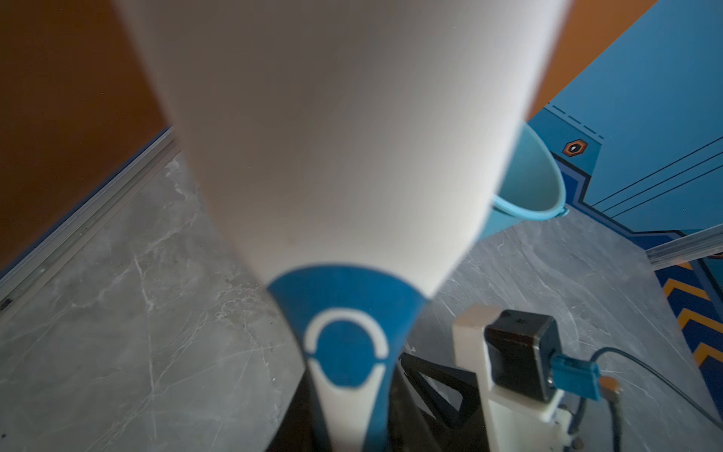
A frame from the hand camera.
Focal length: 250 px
Q1. Of point (585, 129) and point (168, 350), which one is farther from the camera? Answer in a sentence.
A1. Of point (168, 350) and point (585, 129), the one with the larger depth is point (585, 129).

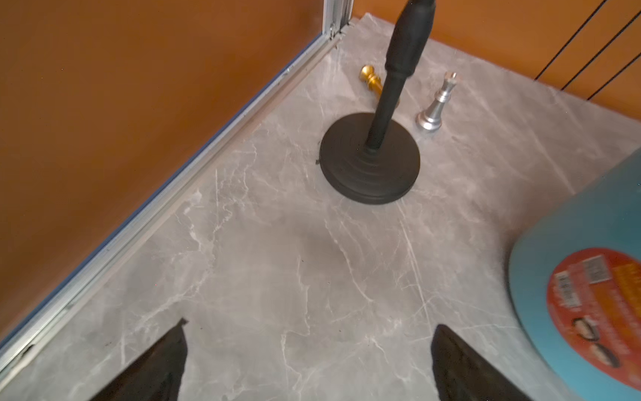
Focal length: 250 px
Q2. Of point (464, 223) and point (340, 51), which one is farther from the camera? Answer in a sentence.
A2. Of point (340, 51) and point (464, 223), the one with the larger depth is point (340, 51).

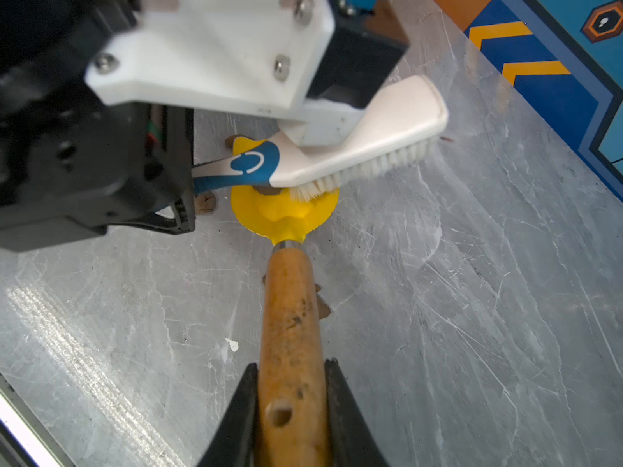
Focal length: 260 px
Q3. Of point (116, 200) and point (136, 380), which one is farther from the camera? Answer in a sentence.
A3. Of point (136, 380) and point (116, 200), the one with the larger depth is point (136, 380).

